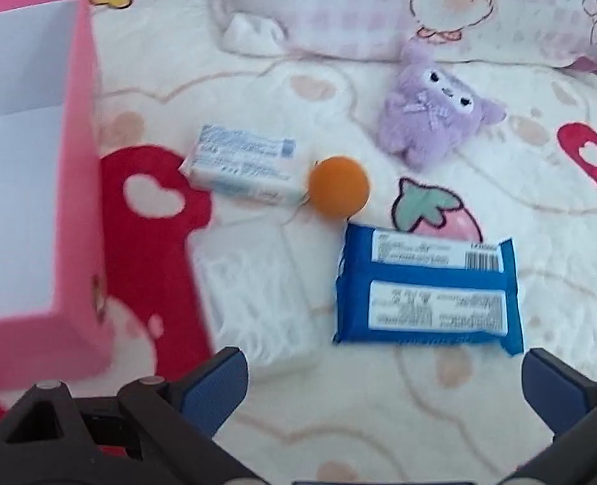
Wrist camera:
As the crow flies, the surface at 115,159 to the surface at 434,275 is 22.8 cm.
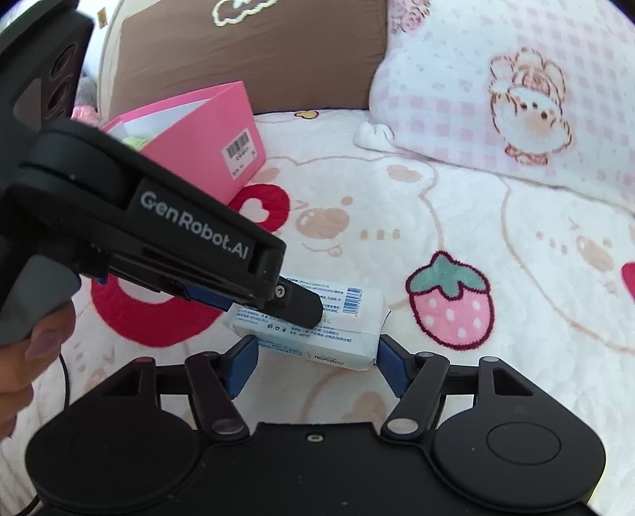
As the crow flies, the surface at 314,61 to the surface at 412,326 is 37.3 cm.
